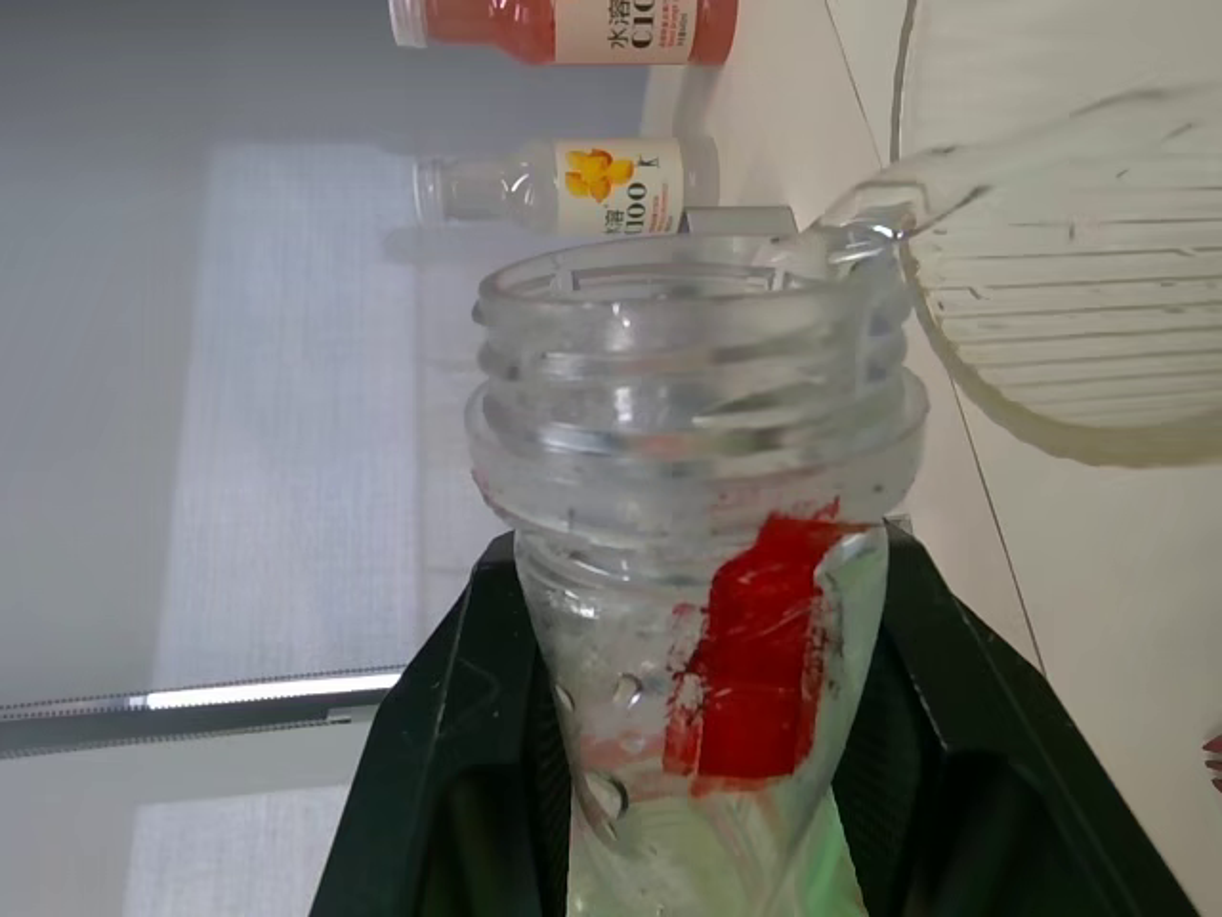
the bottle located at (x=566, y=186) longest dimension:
19.4 centimeters.
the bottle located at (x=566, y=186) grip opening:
5.7 centimeters.
